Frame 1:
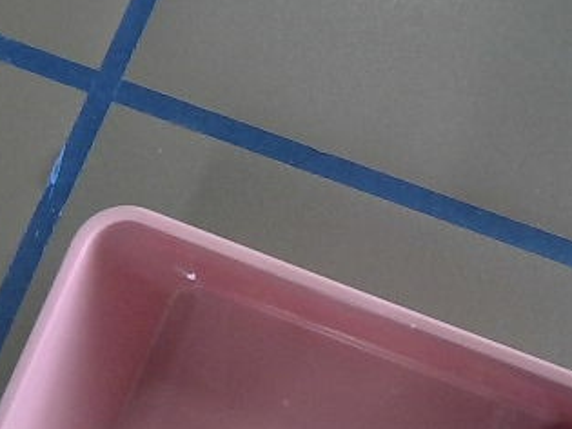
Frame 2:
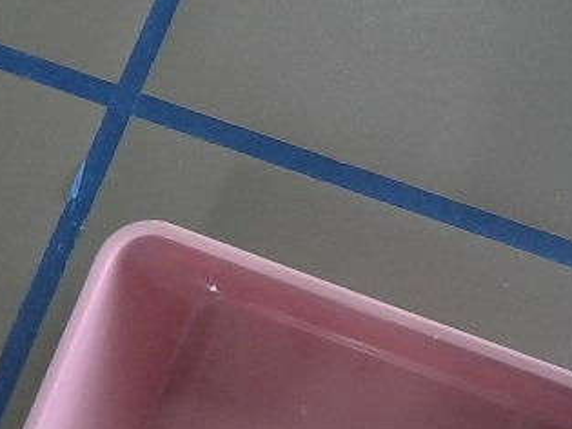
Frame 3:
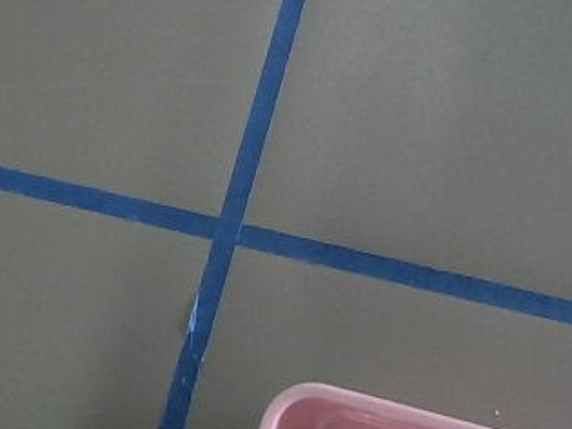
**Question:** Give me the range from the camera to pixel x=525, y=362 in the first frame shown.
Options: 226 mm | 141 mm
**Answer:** 226 mm

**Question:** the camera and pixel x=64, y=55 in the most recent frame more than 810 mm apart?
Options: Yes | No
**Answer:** No

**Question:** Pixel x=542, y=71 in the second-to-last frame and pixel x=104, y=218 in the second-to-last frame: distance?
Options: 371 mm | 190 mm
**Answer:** 190 mm

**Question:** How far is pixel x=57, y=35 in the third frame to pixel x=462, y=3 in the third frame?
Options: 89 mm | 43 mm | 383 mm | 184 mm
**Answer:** 184 mm

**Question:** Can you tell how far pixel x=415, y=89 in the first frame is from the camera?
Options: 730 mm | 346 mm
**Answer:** 346 mm

